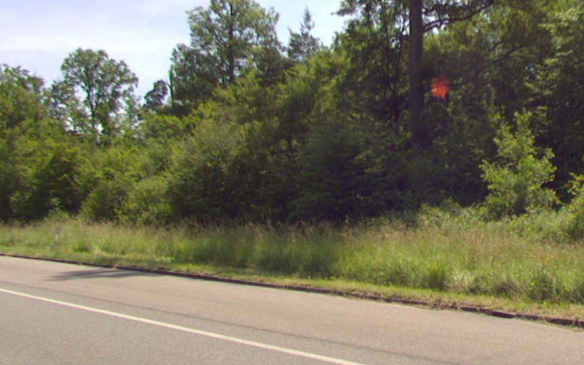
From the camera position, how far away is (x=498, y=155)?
21.1m

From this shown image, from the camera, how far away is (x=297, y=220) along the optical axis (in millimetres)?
23786

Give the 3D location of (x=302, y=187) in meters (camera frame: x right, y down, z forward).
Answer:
(0.44, 0.19, 24.24)

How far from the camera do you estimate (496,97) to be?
99.3 ft

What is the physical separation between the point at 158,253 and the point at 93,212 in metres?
13.5

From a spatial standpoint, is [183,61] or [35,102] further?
[183,61]

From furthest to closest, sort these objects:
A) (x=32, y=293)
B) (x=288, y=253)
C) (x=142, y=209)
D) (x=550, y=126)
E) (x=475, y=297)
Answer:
(x=142, y=209), (x=550, y=126), (x=288, y=253), (x=32, y=293), (x=475, y=297)

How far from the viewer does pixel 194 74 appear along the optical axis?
72217mm

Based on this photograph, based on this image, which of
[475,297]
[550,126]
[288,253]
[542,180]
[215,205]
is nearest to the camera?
[475,297]

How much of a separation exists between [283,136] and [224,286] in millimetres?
13278

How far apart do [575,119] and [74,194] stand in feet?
101

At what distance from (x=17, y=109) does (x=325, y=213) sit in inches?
1373

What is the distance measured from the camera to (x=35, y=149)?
49738mm

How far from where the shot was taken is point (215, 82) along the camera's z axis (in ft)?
227

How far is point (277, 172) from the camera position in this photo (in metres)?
26.0

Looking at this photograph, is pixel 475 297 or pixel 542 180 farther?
pixel 542 180

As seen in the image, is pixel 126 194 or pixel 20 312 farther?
pixel 126 194

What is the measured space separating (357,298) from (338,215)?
1240 cm

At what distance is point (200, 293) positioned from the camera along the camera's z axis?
13024 mm

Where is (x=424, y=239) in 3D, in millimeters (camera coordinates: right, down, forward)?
(3187, 1334, 16075)

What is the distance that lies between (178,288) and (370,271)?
4301 millimetres

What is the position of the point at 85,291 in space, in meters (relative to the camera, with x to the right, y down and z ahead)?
(-3.84, 2.04, 13.88)

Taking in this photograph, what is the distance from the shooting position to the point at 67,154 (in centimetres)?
4390
